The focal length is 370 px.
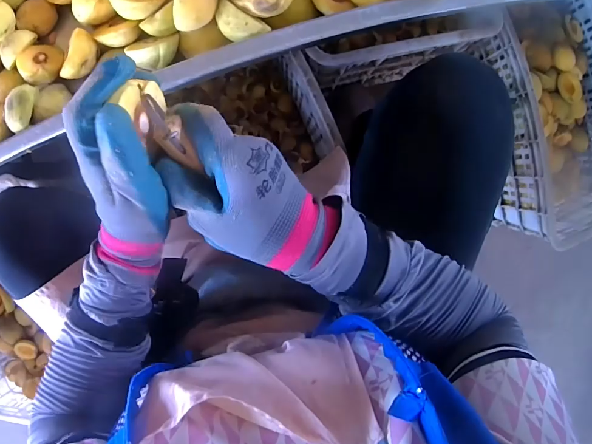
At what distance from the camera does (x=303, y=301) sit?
14.49 inches

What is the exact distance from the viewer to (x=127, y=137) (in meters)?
0.207

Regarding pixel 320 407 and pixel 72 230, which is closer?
pixel 320 407

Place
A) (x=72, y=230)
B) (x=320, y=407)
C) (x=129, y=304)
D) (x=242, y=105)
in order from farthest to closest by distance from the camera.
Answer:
(x=242, y=105) → (x=72, y=230) → (x=129, y=304) → (x=320, y=407)

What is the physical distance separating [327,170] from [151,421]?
0.377 meters

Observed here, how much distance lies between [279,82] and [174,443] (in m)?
0.675

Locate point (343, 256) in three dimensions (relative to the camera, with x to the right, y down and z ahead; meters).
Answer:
(0.035, 0.024, 0.267)

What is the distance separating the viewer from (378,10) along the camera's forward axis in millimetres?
323

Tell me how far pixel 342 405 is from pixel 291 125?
2.043 feet

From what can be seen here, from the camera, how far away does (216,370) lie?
26.3 centimetres

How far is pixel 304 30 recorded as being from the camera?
0.325 m

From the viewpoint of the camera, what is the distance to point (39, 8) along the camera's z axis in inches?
12.98

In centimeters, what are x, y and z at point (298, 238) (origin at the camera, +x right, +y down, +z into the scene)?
(0.2, 1.1, 26.0)

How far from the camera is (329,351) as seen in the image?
10.59 inches

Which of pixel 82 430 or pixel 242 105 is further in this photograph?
pixel 242 105

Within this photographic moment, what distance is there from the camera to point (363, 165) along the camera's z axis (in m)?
0.411

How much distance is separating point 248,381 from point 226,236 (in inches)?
4.06

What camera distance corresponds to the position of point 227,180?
0.763ft

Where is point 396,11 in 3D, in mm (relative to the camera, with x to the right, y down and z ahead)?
(116, -200, 321)

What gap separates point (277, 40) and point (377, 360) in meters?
0.285

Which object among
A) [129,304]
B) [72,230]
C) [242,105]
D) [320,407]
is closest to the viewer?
[320,407]

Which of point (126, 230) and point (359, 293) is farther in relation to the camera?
point (359, 293)

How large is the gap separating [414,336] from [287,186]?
0.578ft
